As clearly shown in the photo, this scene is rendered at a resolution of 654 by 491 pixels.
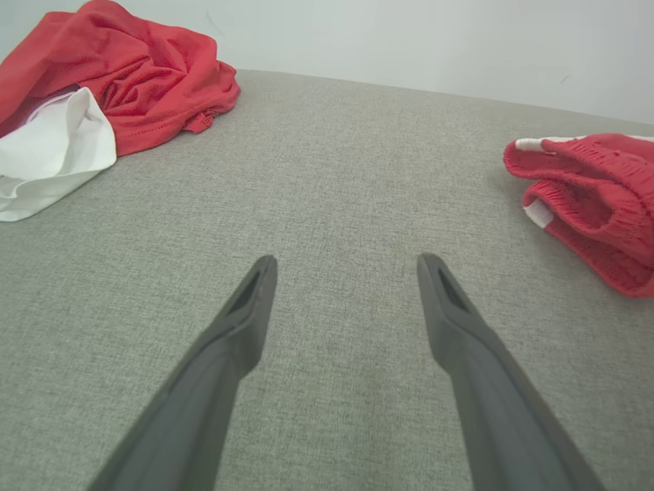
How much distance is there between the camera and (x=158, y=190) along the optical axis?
0.244 meters

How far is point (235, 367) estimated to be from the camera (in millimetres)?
79

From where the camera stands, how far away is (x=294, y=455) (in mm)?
142

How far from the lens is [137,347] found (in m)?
0.170

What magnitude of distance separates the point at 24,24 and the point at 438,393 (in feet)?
2.937

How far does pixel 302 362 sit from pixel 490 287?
110 mm

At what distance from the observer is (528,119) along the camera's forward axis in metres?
0.348

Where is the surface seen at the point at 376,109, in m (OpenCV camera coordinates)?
(0.049, -0.133, 0.343)

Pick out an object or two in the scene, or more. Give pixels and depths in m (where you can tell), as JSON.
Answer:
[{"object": "waistband", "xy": [603, 211]}, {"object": "crumpled garment", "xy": [119, 74], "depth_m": 0.287}]

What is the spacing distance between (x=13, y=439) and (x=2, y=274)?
99 mm

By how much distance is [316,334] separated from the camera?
0.173m

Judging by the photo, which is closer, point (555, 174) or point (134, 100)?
point (555, 174)

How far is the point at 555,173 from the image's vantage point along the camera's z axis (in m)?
0.201

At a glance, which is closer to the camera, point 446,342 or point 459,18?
point 446,342

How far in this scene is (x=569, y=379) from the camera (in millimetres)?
157

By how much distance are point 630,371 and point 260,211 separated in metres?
0.220

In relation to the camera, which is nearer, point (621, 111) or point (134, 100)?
point (134, 100)

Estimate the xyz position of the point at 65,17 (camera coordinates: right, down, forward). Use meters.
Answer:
(-0.214, -0.187, 0.287)
